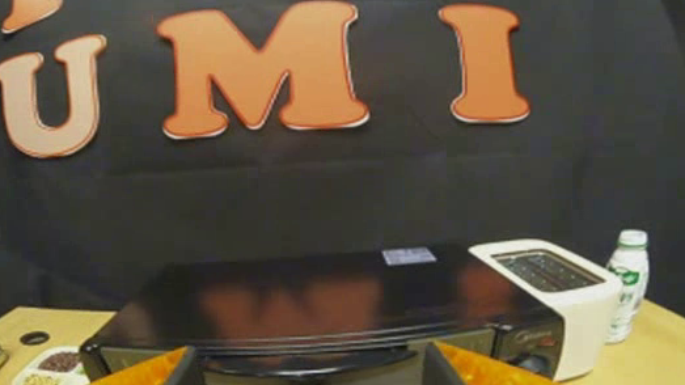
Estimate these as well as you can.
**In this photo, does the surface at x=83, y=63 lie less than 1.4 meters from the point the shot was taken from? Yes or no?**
yes

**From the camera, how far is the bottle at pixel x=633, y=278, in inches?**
~17.1 inches

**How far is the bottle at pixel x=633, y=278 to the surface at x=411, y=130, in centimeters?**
~49.2 centimeters

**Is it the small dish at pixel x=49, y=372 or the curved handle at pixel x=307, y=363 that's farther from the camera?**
the small dish

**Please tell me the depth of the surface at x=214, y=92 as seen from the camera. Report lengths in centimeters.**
~75.5 centimeters

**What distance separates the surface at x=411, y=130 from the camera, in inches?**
~30.9 inches

